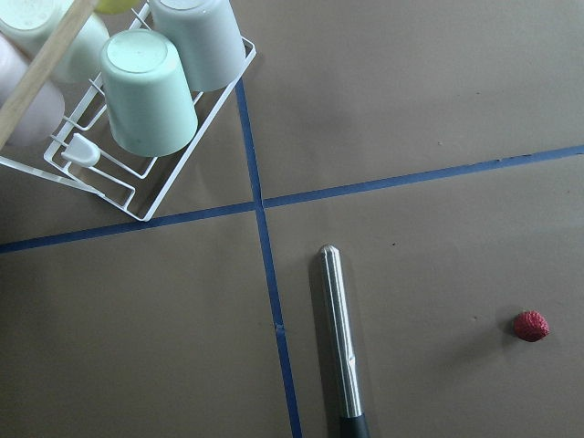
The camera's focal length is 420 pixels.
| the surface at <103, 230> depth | 45.7 centimetres. |
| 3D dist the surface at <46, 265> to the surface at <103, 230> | 7.1 centimetres. |
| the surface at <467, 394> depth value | 44.0 centimetres. |
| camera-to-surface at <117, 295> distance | 45.0 centimetres. |
